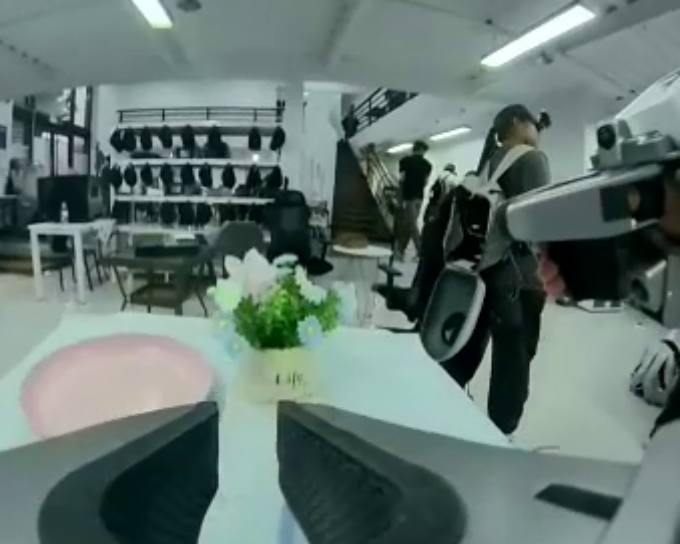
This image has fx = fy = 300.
the pink plate at pixel (115, 384) depth value: 0.33 m
point (394, 87) to the pink plate at pixel (115, 384) straight line: 4.33 m
point (39, 59) range from camera: 1.96 m
point (287, 233) depth value: 3.01 m
depth to point (394, 87): 3.68 m
real distance point (406, 31) to point (33, 87): 4.75 m
point (23, 326) vs point (406, 31) nearer camera: point (23, 326)
point (193, 145) range from camera: 2.79 m
